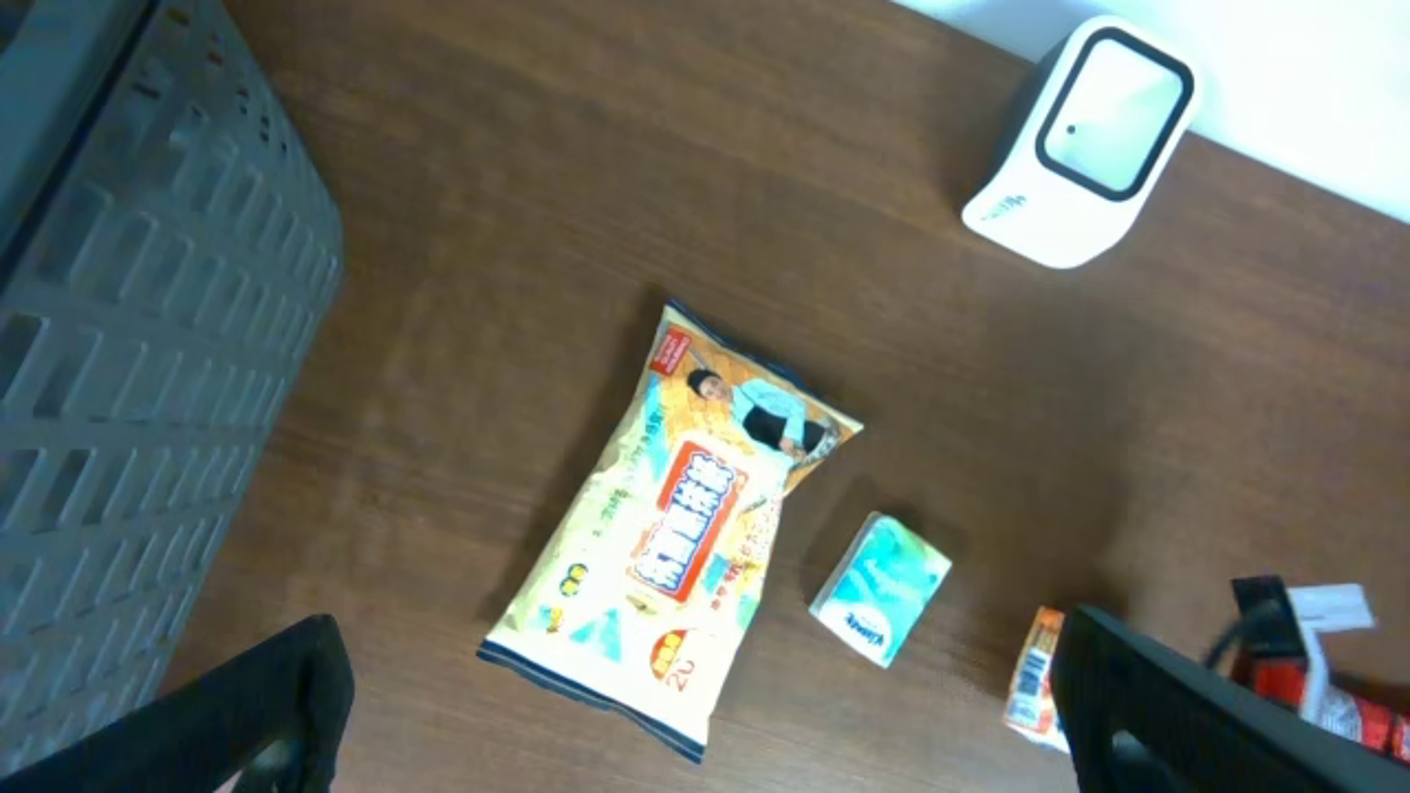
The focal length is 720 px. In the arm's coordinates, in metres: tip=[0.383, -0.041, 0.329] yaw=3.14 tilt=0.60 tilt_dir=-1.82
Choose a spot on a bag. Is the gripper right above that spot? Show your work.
Bag: at (620, 628)
Where the gripper would land: (613, 526)
Error right in the image ~ 0.005 m
Error up in the image ~ -0.057 m
Image right, in the arm's axes = (cos(yaw), sin(yaw)) = (cos(3.14), sin(3.14)) = (-1.000, 0.002)
Image up, in the arm's axes = (-sin(yaw), cos(yaw)) = (-0.002, -1.000)
Move = error right * image right + error up * image up = 0.005 * (-1.000, 0.002) + (-0.057) * (-0.002, -1.000) = (-0.005, 0.057) m
New position = tip + move = (0.383, -0.041) + (-0.005, 0.057) = (0.378, 0.016) m
Length of the move = sqrt((-0.005)**2 + 0.057**2) = 0.057 m
Lined up (within 0.02 m)? 0.057 >= 0.02, so no
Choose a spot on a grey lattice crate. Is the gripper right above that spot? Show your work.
Grey lattice crate: at (172, 252)
Where the gripper would land: (613, 526)
Error right in the image ~ -0.150 m
Error up in the image ~ 0.096 m
Image right, in the arm's axes = (cos(yaw), sin(yaw)) = (cos(3.14), sin(3.14)) = (-1.000, 0.002)
Image up, in the arm's axes = (-sin(yaw), cos(yaw)) = (-0.002, -1.000)
Move = error right * image right + error up * image up = -0.150 * (-1.000, 0.002) + 0.096 * (-0.002, -1.000) = (0.150, -0.096) m
New position = tip + move = (0.383, -0.041) + (0.150, -0.096) = (0.533, -0.137) m
Length of the move = sqrt(0.150**2 + (-0.096)**2) = 0.178 m
Lined up (within 0.02 m)? 0.178 >= 0.02, so no
